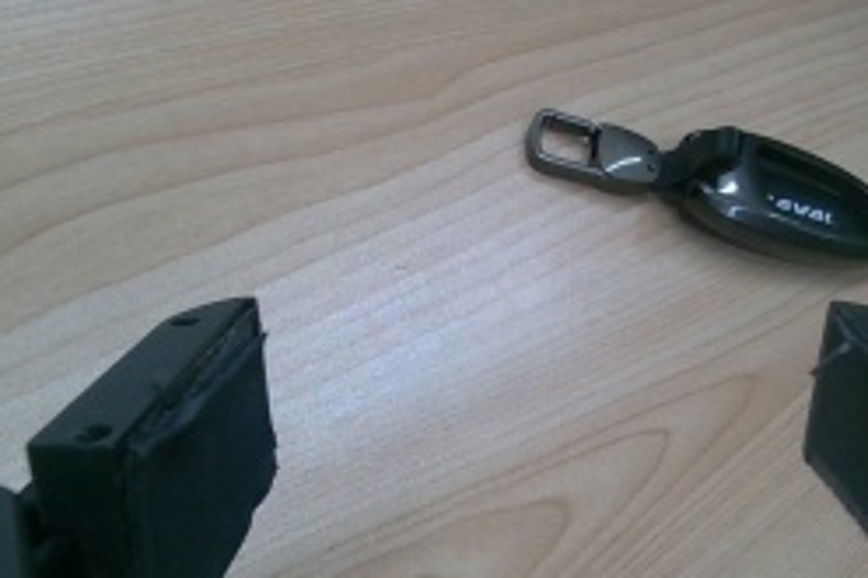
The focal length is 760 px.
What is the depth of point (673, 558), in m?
0.195
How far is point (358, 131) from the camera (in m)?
0.213
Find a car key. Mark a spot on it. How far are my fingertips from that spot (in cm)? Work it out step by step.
Where the fingertips would meet: at (527, 324), depth ~ 10.8 cm
Car key: at (775, 197), depth ~ 24.0 cm
Forward = object depth - fingertip depth = 24.0 - 10.8 = 13.2 cm
Right of the fingertips ~ 8.4 cm
Down from the fingertips ~ -4.6 cm
Distance = sqrt(forward**2 + right**2 + down**2) = sqrt(13.2**2 + 8.4**2 + (-4.6)**2) = 16.3 cm
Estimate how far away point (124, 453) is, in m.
0.070
